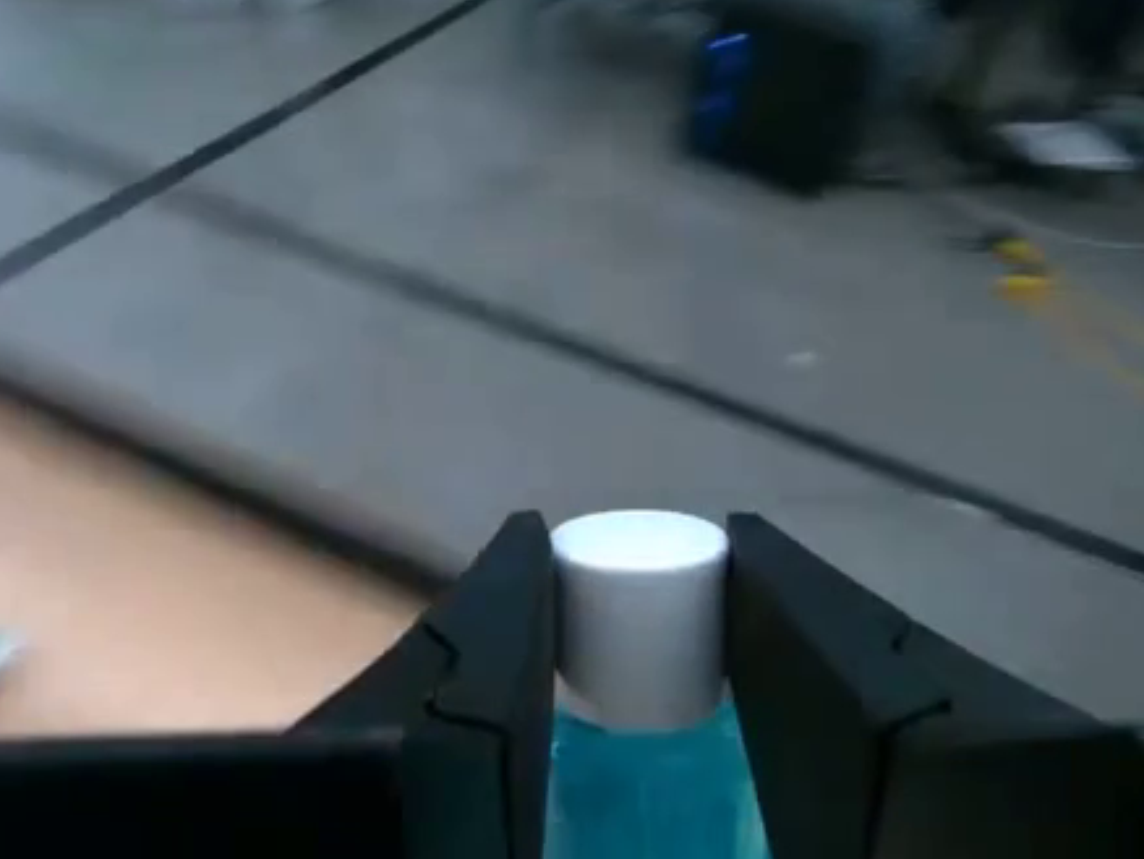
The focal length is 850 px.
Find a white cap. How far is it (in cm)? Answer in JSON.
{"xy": [641, 630], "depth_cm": 9.0}
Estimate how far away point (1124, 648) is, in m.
1.54
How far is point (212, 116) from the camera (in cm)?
233.2
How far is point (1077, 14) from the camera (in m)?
3.91
